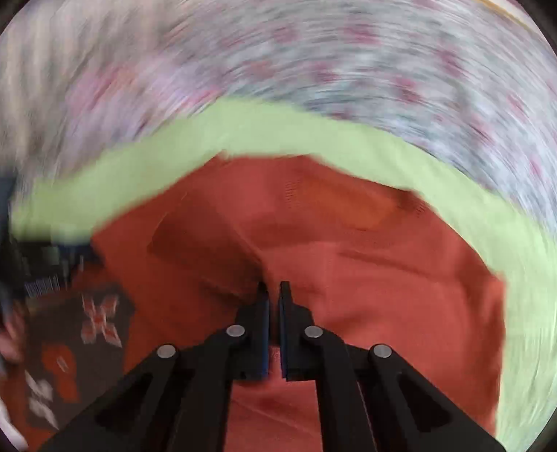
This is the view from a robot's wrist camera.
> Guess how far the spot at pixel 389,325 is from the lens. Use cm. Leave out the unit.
16.5
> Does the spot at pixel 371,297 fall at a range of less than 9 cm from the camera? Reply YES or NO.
NO
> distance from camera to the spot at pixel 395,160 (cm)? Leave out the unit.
29.2
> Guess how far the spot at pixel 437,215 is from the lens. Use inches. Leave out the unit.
8.5
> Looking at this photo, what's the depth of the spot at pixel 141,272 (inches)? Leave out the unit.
7.3
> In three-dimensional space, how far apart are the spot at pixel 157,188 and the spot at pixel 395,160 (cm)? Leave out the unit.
36.0
